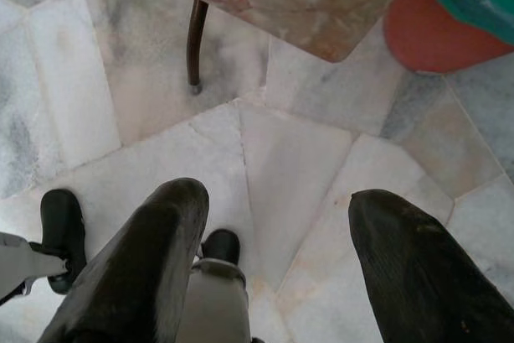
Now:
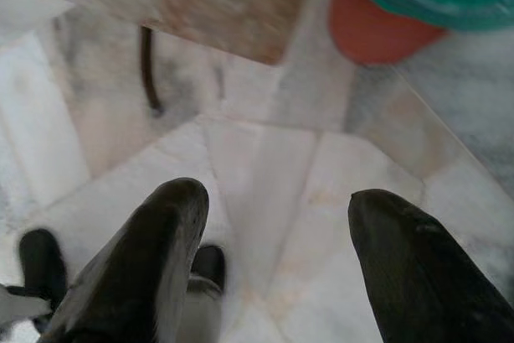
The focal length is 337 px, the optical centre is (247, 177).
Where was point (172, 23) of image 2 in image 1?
[236, 3]
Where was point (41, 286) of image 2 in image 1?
[60, 246]
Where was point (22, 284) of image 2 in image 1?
[42, 241]
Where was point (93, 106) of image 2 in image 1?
[131, 74]
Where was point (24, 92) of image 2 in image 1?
[65, 50]
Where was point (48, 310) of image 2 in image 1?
[65, 270]
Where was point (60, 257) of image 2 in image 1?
[81, 220]
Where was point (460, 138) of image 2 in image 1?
[500, 162]
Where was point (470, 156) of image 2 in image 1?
[507, 181]
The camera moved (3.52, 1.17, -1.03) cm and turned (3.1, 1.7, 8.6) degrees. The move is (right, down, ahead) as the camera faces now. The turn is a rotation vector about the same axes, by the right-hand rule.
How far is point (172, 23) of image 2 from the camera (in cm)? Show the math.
Same point in image 1: (236, 3)
Lens distortion: small
Without the rotation = (236, 3) rotated by (-3.1, -1.7, -8.6) degrees = (202, 29)
Disparity in x = 202 - 172 = 30 px
Pixels from centre = 202 - 247 = -45 px
Depth = (focal length · move right - pixels from centre · move ahead) / disparity = (337 · 3.52 - (-45) · (-1.03)) / 30 = (1186.24 - 46.35) / 30 = 1139.89 / 30 = 38.0 cm
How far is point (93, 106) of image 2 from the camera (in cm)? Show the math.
Same point in image 1: (131, 74)
Lens distortion: small
Without the rotation = (131, 74) rotated by (-3.1, -1.7, -8.6) degrees = (109, 112)
Disparity in x = 109 - 93 = 16 px
Pixels from centre = 109 - 247 = -138 px
Depth = (focal length · move right - pixels from centre · move ahead) / disparity = (337 · 3.52 - (-138) · (-1.03)) / 16 = (1186.24 - 142.14) / 16 = 1044.1 / 16 = 65.3 cm
